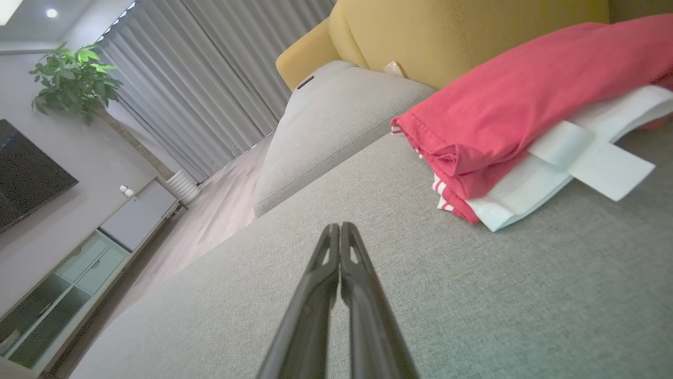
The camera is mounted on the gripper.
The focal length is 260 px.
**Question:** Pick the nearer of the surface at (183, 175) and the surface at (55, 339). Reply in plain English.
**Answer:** Looks like the surface at (55, 339).

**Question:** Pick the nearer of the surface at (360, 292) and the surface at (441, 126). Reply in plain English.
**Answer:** Looks like the surface at (360, 292).

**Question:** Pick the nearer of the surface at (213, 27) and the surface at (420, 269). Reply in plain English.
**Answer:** Looks like the surface at (420, 269).

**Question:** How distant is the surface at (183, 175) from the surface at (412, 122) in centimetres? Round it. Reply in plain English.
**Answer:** About 362 cm apart.

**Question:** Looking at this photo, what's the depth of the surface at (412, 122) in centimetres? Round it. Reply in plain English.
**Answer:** The camera is 25 cm from the surface at (412, 122).

